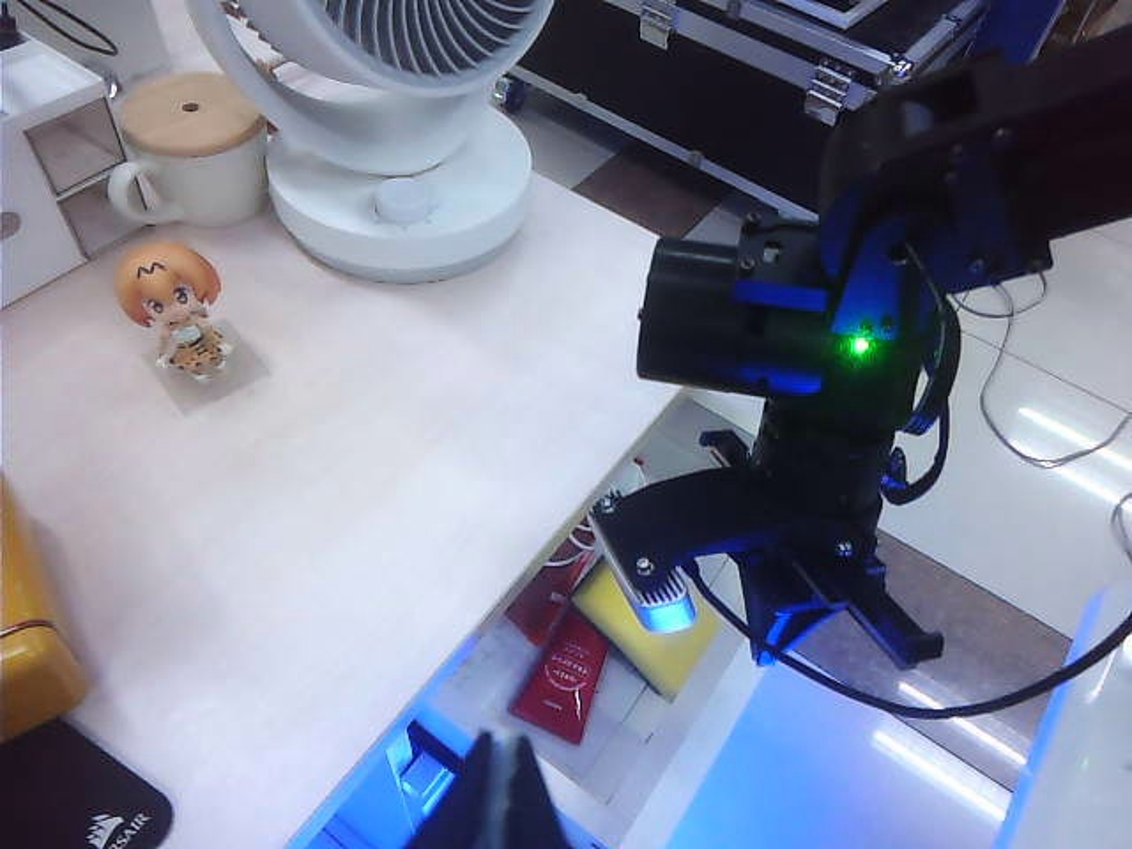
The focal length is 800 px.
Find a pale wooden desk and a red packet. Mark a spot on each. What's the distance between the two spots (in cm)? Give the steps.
Pale wooden desk: at (390, 462), depth ≈ 52.0 cm
Red packet: at (563, 680), depth ≈ 59.1 cm
Offset in the image plane ≈ 19.7 cm
Depth offset = 59.1 - 52.0 = 7.1 cm
Distance = sqrt(offset in the image plane^2 + depth offset^2) = sqrt(19.7^2 + 7.1^2) = 20.9 cm
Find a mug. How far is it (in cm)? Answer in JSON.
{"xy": [175, 149], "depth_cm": 57.3}
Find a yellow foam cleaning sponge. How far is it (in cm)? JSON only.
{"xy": [658, 648], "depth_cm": 59.3}
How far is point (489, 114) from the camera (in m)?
0.69
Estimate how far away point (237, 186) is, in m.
0.62
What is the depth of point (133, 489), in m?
0.49
